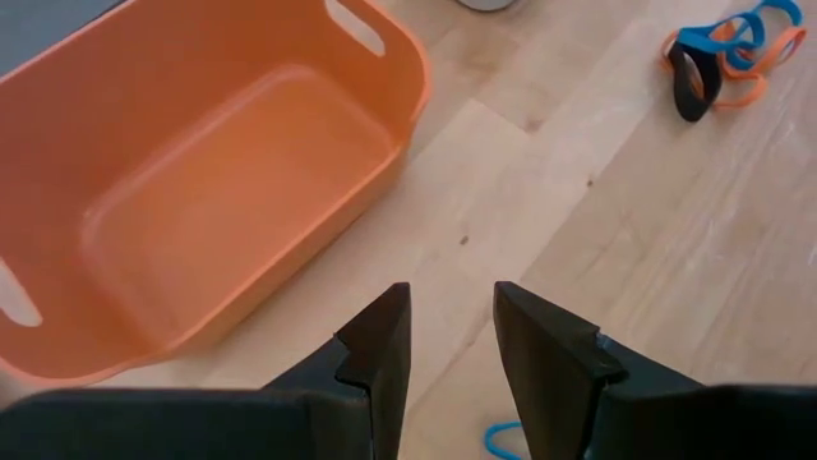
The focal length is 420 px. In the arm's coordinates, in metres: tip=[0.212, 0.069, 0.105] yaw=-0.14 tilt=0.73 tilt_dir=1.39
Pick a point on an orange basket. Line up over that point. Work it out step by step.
Orange basket: at (192, 192)
Spot straight below the gripper: (425, 352)
Gap right in the image: about -0.138 m
Gap up in the image: about 0.093 m
Image right, in the arm's axes = (cos(yaw), sin(yaw)) = (cos(-0.14), sin(-0.14)) = (0.990, -0.140)
Image up, in the arm's axes = (-sin(yaw), cos(yaw)) = (0.140, 0.990)
Move = gap right * image right + gap up * image up = -0.138 * (0.990, -0.140) + 0.093 * (0.140, 0.990) = (-0.124, 0.111) m
Goal = tip + move = (0.212, 0.069) + (-0.124, 0.111) = (0.088, 0.180) m
Length of the move = sqrt((-0.124)^2 + 0.111^2) = 0.166 m
Lined up to begin with (within 0.02 m)? 0.166 >= 0.02, so no
